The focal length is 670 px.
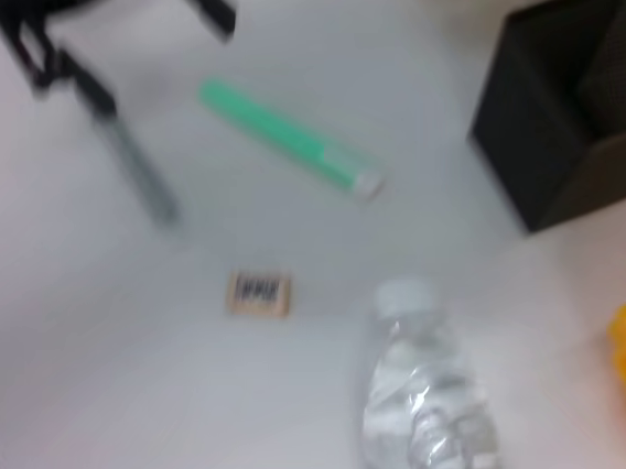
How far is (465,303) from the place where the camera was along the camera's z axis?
1.139 feet

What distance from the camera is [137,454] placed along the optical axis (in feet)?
1.085

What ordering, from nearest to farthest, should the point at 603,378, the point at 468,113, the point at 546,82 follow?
the point at 546,82 → the point at 603,378 → the point at 468,113

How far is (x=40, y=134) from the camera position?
404 millimetres

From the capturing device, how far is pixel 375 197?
1.224ft

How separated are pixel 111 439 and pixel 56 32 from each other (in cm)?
25.8

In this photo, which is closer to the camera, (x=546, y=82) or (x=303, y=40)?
(x=546, y=82)

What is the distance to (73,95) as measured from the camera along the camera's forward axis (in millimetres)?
413

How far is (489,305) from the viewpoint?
1.134 feet

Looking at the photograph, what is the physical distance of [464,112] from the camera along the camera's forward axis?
390 mm

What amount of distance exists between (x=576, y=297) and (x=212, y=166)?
0.696 ft

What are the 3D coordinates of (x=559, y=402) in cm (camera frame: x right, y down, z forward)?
(12.0, 8.2, 32.6)

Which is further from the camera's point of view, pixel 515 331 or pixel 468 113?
pixel 468 113

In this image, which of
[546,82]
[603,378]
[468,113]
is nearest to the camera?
[546,82]

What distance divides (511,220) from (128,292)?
21.1cm

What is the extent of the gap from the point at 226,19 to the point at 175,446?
0.698 feet

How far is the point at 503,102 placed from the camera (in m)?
0.319

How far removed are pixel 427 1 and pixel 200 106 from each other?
158mm

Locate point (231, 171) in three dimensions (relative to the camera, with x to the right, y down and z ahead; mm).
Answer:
(-47, -37, 386)

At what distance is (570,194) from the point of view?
315 millimetres

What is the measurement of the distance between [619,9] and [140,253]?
271 millimetres

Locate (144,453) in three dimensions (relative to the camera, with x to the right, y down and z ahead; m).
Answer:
(-0.082, 0.106, 0.331)

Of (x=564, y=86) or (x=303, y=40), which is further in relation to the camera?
(x=303, y=40)
